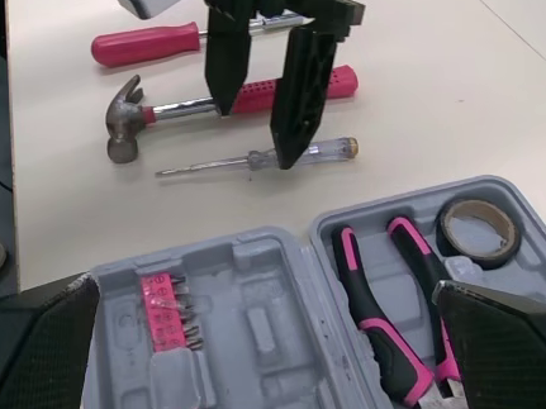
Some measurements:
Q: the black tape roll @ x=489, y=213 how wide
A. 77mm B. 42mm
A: B. 42mm
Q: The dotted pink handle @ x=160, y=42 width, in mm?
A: 23mm
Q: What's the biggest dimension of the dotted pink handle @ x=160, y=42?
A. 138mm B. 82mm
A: B. 82mm
